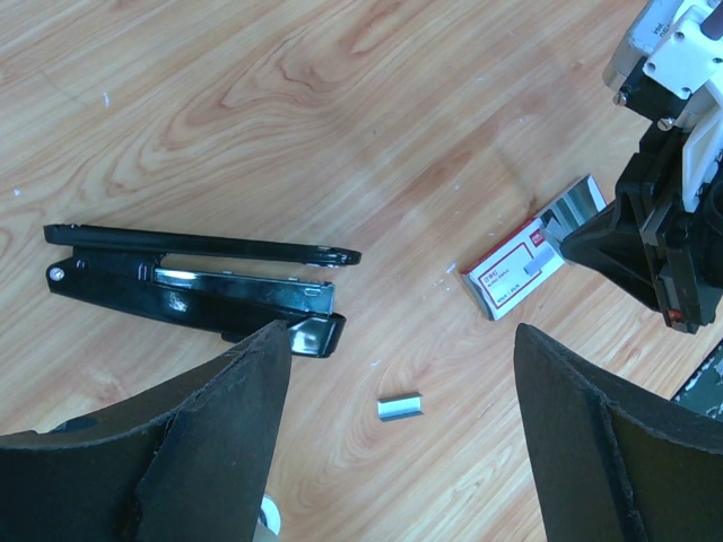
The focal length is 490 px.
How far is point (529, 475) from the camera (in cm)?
35.5
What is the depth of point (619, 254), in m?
0.280
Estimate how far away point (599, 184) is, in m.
0.364
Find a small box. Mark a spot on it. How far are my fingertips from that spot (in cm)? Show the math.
Where the fingertips would meet: at (400, 333), depth ≈ 14.9 cm
Small box: at (521, 262), depth ≈ 33.0 cm
Forward = object depth − fingertip depth = 33.0 − 14.9 = 18.1 cm
Right of the fingertips ≈ 8.0 cm
Down from the fingertips ≈ -2.6 cm
Distance = √(forward² + right² + down²) = √(18.1² + 8.0² + (-2.6)²) = 20.0 cm
